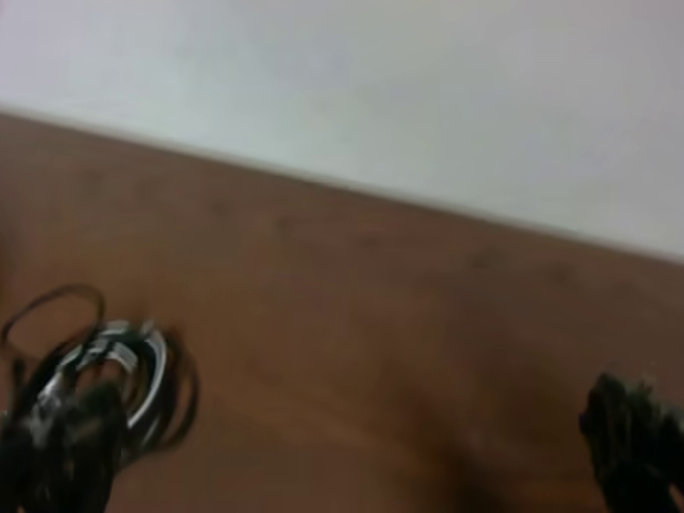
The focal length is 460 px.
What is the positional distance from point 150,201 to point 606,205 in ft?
1.832

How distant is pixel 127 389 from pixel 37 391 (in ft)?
0.224

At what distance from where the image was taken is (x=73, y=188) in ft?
1.985

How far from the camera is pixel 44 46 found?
64.2 cm

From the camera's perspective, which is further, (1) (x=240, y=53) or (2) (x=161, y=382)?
(1) (x=240, y=53)

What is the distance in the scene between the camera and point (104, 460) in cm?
8.5

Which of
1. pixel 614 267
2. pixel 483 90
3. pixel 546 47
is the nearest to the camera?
pixel 546 47

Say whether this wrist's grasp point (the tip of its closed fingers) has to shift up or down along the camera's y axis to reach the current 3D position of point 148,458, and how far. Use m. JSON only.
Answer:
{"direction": "down", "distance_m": 0.123}

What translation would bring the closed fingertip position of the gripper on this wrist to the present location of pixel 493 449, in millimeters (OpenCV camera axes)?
(123, 123, 280)

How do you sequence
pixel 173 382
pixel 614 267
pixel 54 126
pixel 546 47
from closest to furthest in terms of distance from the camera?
pixel 173 382 < pixel 546 47 < pixel 614 267 < pixel 54 126

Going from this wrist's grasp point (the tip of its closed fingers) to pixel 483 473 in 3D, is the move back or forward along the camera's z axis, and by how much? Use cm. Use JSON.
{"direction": "forward", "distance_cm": 26.6}

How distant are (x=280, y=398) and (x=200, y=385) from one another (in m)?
0.072

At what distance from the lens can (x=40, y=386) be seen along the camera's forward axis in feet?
1.238

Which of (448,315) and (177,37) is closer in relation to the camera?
(448,315)

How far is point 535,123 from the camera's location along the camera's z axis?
1.652ft

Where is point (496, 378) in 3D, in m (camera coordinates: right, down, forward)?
(0.142, 0.112, 0.422)

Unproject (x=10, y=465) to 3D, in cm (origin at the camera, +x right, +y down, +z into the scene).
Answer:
(-4.6, 2.9, 6.4)

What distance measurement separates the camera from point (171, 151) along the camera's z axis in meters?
0.679

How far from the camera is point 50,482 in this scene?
0.235ft

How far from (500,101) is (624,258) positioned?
24.1 cm

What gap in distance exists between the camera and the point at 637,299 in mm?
499

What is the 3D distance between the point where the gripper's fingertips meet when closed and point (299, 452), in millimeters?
301

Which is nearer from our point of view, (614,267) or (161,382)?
(161,382)

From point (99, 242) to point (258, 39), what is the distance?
0.301 metres

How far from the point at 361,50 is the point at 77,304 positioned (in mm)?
403

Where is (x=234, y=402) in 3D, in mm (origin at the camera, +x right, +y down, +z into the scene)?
(-92, 125, 398)

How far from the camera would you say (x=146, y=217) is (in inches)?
22.43
